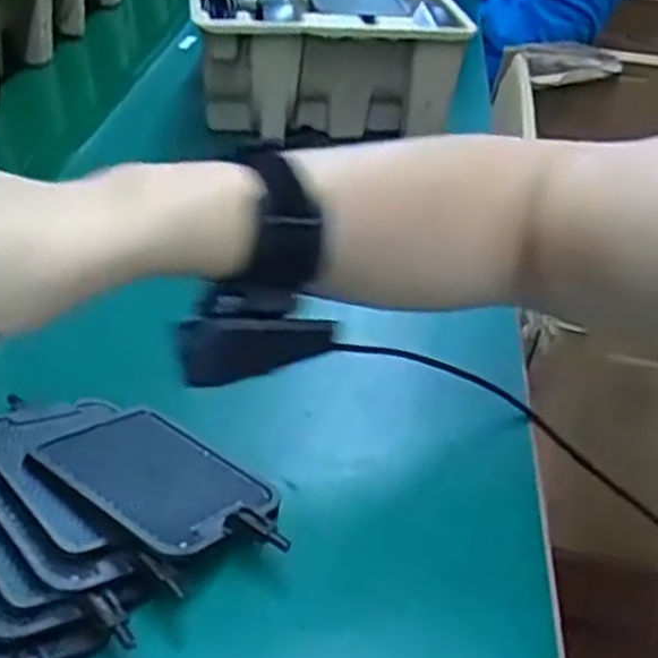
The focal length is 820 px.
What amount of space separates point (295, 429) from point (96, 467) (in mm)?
102

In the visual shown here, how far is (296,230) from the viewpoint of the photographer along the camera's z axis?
318 millimetres

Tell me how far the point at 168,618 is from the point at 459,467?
0.175m

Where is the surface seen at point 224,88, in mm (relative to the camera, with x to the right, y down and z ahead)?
(-86, -198, 675)

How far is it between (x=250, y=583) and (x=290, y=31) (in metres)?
0.440

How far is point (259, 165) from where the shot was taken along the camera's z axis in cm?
32.4

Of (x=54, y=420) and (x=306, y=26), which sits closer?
(x=54, y=420)

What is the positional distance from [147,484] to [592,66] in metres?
0.662

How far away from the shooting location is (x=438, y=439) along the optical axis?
44.5cm

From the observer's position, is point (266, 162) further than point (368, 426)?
No

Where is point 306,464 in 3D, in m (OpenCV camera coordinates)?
(-0.011, 0.069, 0.416)

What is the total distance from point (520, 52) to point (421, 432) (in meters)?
0.504

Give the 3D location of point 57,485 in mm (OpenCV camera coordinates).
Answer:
(-118, 68, 356)

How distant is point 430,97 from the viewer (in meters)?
0.680

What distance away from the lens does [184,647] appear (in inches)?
13.14

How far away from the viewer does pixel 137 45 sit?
1125 mm

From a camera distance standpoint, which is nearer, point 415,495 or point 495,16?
point 415,495

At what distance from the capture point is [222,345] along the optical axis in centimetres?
33.3

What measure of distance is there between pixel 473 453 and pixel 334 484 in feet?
0.268

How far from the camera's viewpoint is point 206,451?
0.410 meters

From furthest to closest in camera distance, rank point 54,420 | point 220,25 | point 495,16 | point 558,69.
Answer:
point 495,16 → point 558,69 → point 220,25 → point 54,420

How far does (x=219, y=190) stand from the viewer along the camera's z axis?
31.1 cm

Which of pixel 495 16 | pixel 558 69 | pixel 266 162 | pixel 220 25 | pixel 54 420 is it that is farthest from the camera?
pixel 495 16
